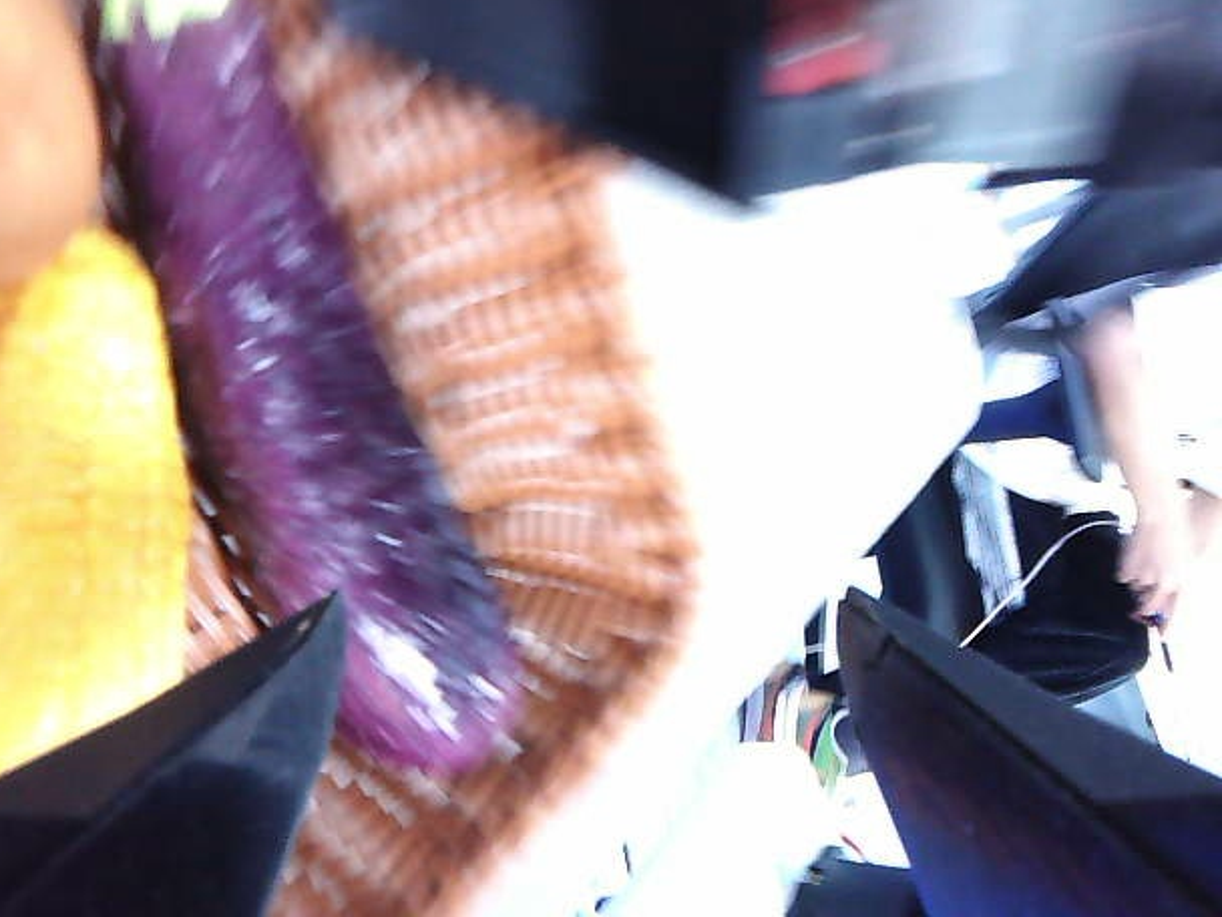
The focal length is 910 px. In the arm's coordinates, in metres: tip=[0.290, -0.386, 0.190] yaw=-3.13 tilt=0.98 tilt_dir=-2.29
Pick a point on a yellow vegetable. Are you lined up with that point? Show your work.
Yellow vegetable: at (37, 535)
Where the gripper would land if lowered vertically: (593, 620)
Gap right in the picture ~ -0.050 m
Gap up in the picture ~ 0.021 m
Picture right, in the arm's axes = (cos(yaw), sin(yaw)) = (cos(-3.13), sin(-3.13)) = (-1.000, -0.012)
Picture up, in the arm's axes = (-sin(yaw), cos(yaw)) = (0.012, -1.000)
Move = gap right * picture right + gap up * picture up = -0.050 * (-1.000, -0.012) + 0.021 * (0.012, -1.000) = (0.050, -0.020) m
New position = tip + move = (0.290, -0.386) + (0.050, -0.020) = (0.340, -0.406) m
Length of the move = sqrt(0.050**2 + (-0.020)**2) = 0.054 m
Lined up (within 0.02 m)? 0.054 >= 0.02, so no
